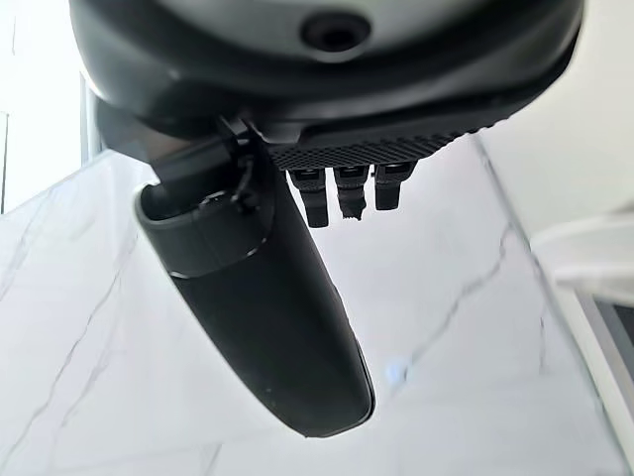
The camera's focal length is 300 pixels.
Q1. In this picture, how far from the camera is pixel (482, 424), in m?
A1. It's 0.469 meters away.

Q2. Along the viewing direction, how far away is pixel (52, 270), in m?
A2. Around 0.887 meters.

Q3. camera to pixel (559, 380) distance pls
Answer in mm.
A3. Estimated at 449 millimeters.

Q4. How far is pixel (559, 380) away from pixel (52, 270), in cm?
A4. I get 123.6 centimeters.

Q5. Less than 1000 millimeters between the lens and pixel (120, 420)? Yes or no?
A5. yes

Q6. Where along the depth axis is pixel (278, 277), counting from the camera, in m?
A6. The depth is 0.062 meters.

